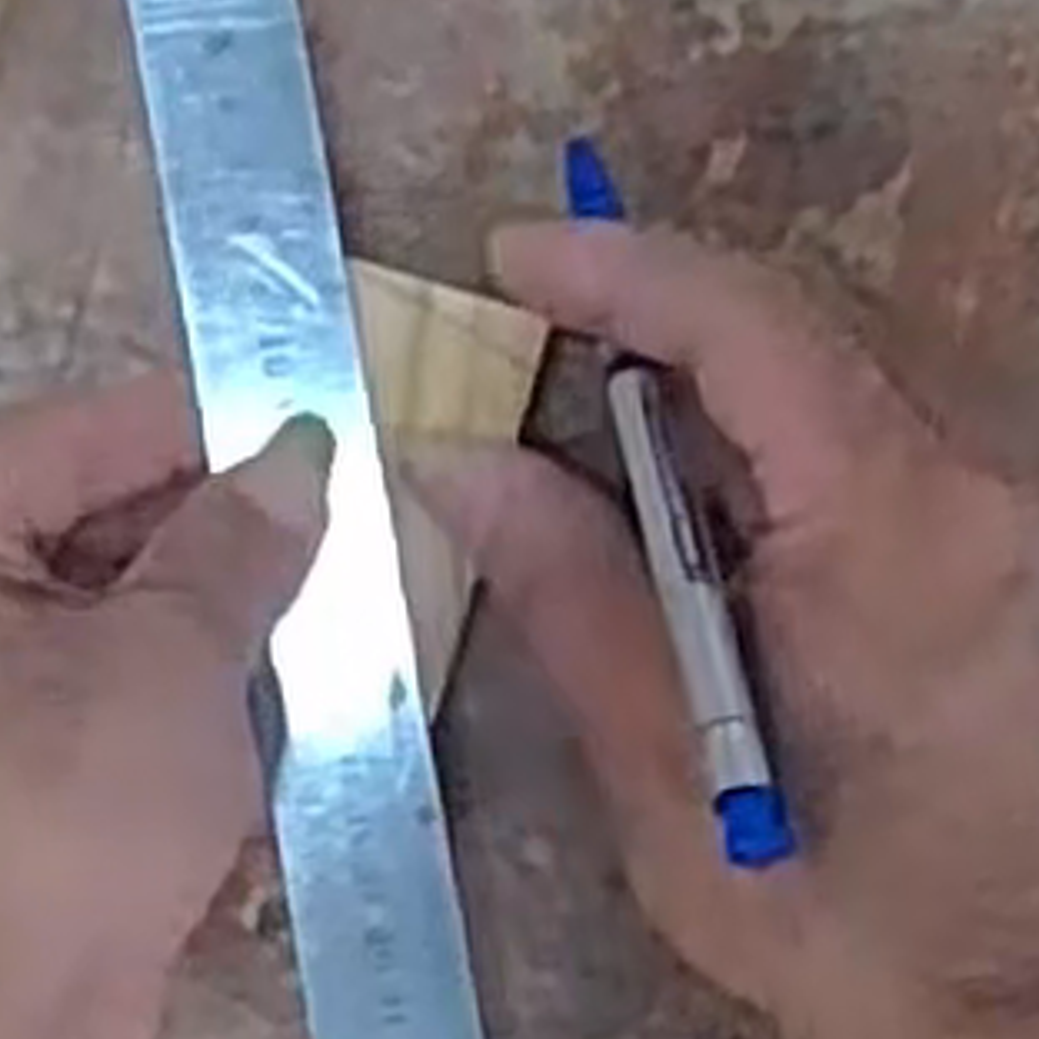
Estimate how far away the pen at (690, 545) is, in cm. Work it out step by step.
Edges: (572, 142), (771, 867)
True span across the line of sight ≈ 11.5 cm
Span in the image = √((771 - 572)² + (867 - 142)²) = 752 px
Focal length ≈ 2520 px
Depth = focal length · true span / span in the image = 2520 · 11.5 / 752 = 38.5 cm
